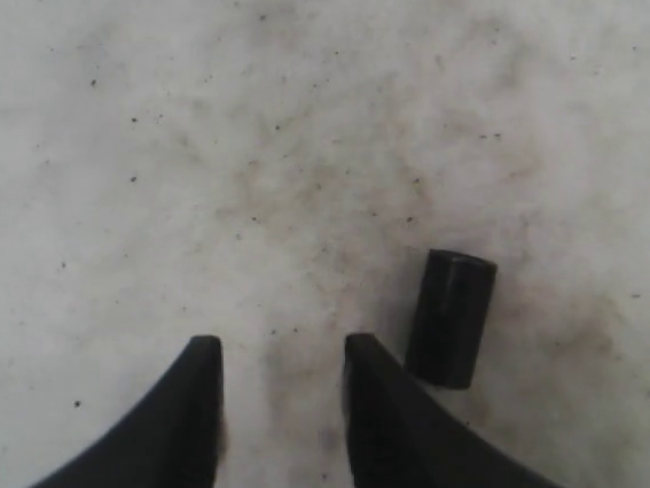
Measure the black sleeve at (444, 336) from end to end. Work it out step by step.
True size ≈ 3.5 cm
Endpoints: (433, 385), (465, 253)
Size in the image = √((465 - 433)² + (385 - 253)²) = 136 px
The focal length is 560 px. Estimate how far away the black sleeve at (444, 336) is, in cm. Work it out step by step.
Distance = focal length · true size / size in the image = 560 · 3.5 / 136 = 14.4 cm
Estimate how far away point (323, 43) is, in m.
0.161
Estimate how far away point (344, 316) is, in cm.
16.3
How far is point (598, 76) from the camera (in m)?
0.152
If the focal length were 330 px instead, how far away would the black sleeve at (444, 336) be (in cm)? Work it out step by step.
Distance = focal length · true size / size in the image = 330 · 3.5 / 136 = 8.5 cm
